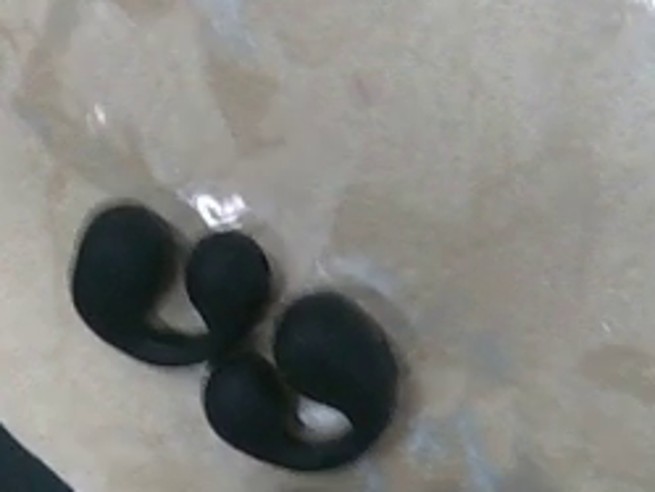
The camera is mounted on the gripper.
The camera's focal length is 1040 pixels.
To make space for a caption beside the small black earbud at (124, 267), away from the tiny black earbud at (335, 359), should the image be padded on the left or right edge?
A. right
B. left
B
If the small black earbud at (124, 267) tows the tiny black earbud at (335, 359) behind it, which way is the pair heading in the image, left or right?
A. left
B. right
A
